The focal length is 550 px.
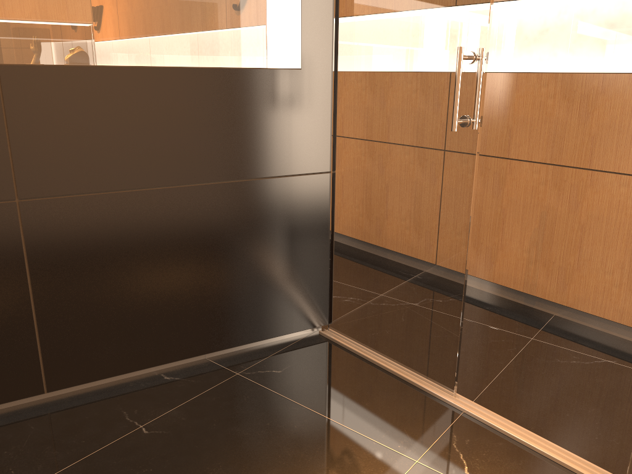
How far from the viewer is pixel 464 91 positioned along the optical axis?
2180 millimetres

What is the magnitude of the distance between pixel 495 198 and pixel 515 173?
21 centimetres

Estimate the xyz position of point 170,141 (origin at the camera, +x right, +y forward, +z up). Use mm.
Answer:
(-644, 2425, 425)

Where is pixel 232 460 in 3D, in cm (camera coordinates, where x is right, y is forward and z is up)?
(-32, 211, -86)

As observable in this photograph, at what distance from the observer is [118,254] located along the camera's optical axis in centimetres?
244

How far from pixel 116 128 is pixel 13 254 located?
0.66m

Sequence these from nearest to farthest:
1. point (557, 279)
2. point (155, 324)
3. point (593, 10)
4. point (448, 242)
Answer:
1. point (448, 242)
2. point (155, 324)
3. point (593, 10)
4. point (557, 279)

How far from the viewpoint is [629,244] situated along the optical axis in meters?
2.96

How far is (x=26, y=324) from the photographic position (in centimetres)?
232

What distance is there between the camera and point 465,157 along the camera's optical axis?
223 cm

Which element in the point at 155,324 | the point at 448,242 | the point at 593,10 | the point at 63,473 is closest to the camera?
the point at 63,473

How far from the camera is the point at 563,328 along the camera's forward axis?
3244 millimetres

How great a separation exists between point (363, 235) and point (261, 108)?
31.5 inches

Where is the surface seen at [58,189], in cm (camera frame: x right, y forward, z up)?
(-106, 225, 19)

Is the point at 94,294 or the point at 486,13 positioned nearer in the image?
the point at 486,13

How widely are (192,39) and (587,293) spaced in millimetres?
2551

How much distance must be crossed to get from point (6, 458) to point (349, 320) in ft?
5.49

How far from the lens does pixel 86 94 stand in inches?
87.0

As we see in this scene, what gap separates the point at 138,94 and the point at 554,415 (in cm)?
227

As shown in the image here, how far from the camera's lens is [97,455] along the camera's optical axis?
2.13 meters

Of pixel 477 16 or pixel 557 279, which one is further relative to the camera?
pixel 557 279

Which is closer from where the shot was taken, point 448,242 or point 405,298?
point 448,242

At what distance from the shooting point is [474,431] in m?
2.29
